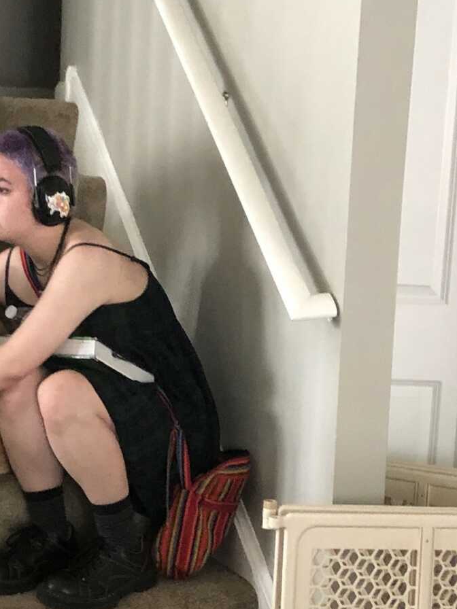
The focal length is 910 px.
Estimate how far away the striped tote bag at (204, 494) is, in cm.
171.0
